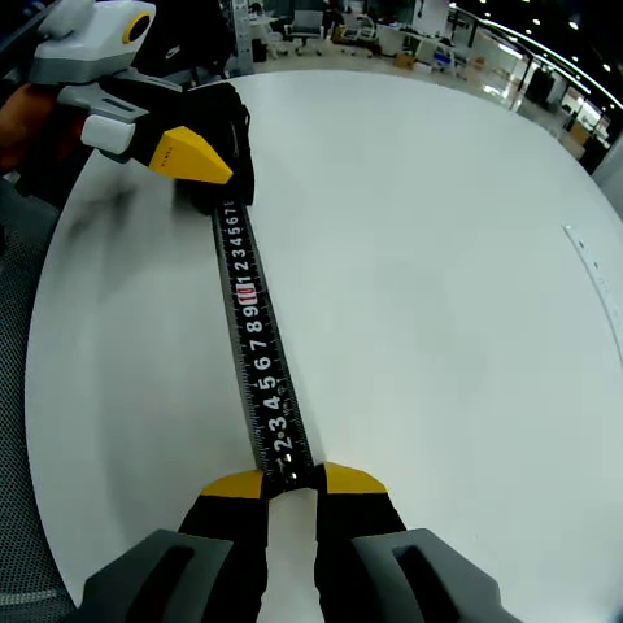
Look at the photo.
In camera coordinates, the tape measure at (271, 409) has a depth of 11.7 centimeters.
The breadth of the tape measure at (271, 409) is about 2.2 centimeters.
